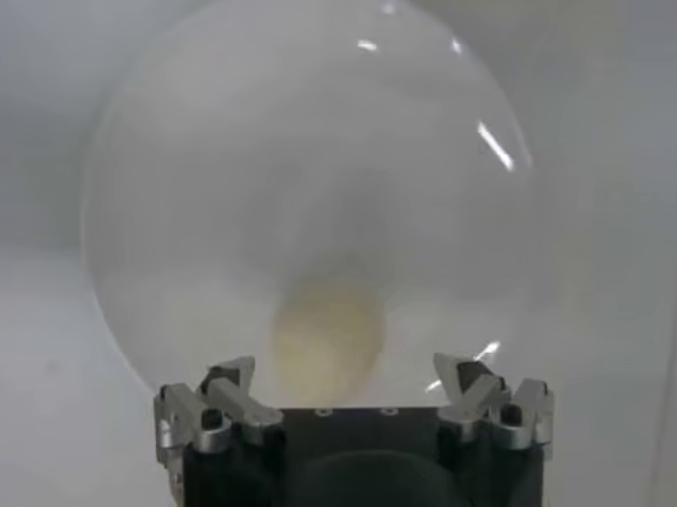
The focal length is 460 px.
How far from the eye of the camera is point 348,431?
0.151 meters

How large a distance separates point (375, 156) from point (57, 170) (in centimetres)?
20.6

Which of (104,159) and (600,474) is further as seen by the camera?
(600,474)

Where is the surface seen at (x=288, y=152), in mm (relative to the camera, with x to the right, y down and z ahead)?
(-34, -68, 309)

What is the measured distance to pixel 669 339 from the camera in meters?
0.390

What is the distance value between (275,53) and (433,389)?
263mm

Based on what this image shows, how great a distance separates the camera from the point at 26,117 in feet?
0.890

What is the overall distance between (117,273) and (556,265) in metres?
0.319

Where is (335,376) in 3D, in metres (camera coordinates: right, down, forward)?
(-0.002, 0.088, 0.325)

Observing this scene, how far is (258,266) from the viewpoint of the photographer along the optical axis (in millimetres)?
308

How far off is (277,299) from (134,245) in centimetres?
9.9

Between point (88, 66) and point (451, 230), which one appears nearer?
point (88, 66)

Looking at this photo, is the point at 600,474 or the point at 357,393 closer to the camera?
the point at 357,393

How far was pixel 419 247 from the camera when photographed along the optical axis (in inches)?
13.22

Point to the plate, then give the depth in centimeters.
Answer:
(199, 166), 29.4 centimeters

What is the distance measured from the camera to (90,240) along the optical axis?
276 mm

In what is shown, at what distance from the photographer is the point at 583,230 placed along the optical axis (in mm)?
367

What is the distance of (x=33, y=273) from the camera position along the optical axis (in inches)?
10.83
